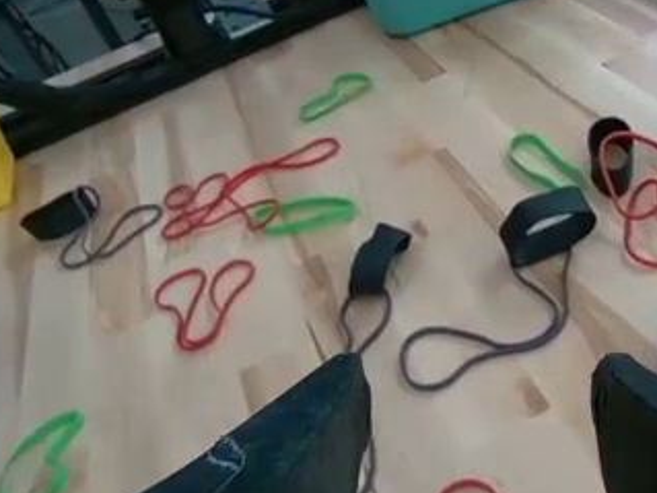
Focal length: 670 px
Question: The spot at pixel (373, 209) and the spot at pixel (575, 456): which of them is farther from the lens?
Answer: spot at pixel (373, 209)

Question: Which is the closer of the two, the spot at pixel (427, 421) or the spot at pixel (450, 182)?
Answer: spot at pixel (427, 421)

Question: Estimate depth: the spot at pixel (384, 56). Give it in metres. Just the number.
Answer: 0.582

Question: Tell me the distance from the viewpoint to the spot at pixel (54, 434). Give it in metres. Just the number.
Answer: 0.390

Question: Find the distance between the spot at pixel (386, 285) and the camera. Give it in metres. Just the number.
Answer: 0.377

